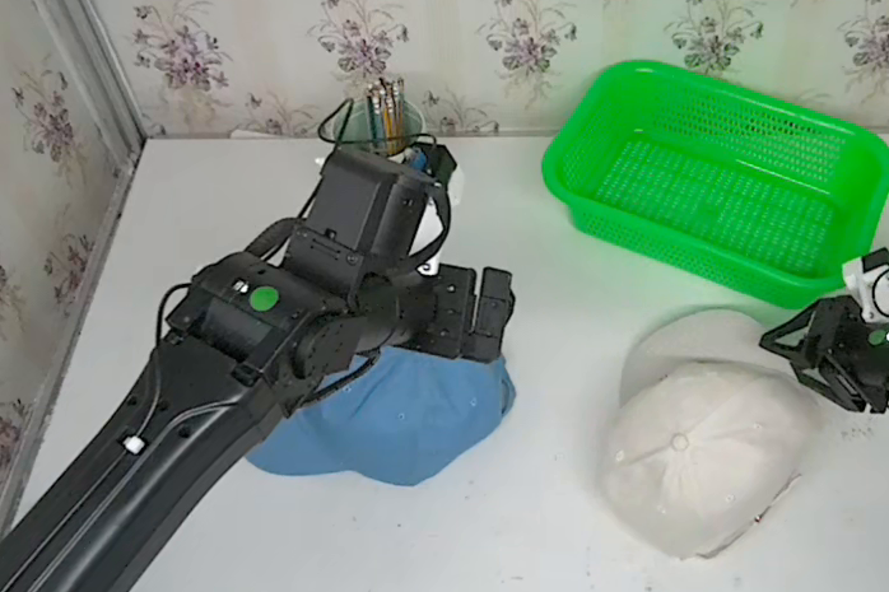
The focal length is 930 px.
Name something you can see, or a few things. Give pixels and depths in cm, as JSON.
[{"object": "bundle of coloured pencils", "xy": [386, 99], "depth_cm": 102.2}]
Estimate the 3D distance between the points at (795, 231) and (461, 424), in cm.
49.2
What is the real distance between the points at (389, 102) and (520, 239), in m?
0.225
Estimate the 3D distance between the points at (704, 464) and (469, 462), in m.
0.252
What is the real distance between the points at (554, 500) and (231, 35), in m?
0.684
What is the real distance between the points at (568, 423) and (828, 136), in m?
0.473
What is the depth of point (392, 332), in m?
0.603
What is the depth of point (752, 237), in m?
1.119
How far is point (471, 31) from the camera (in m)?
1.154
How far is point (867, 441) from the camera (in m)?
0.956
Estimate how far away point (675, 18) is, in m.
1.149
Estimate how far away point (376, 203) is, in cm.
53.9
